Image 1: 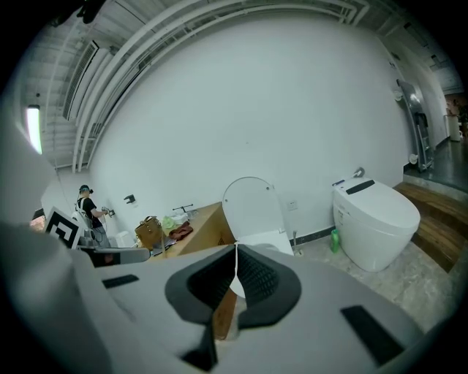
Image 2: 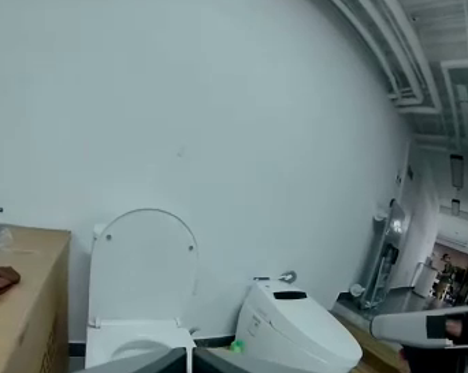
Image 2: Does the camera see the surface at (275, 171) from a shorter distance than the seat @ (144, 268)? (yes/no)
no
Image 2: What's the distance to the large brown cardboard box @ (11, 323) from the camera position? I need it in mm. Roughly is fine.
144 mm
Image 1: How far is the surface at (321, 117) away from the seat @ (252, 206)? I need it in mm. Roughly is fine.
880 mm
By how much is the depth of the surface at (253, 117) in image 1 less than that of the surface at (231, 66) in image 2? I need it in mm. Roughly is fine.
234 mm
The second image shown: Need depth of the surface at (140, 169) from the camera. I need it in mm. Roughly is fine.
778 mm
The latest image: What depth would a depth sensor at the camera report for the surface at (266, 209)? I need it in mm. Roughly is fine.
1145 mm
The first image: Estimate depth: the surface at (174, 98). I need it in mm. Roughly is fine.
821 mm
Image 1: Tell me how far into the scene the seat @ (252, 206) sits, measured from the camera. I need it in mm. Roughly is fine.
686 mm
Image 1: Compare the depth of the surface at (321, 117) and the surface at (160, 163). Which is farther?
the surface at (160, 163)
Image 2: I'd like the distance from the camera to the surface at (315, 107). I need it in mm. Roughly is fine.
1338 mm
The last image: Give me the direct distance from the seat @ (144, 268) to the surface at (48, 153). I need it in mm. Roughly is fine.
552 mm
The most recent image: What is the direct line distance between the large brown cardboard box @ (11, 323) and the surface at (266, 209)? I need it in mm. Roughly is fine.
1117 mm
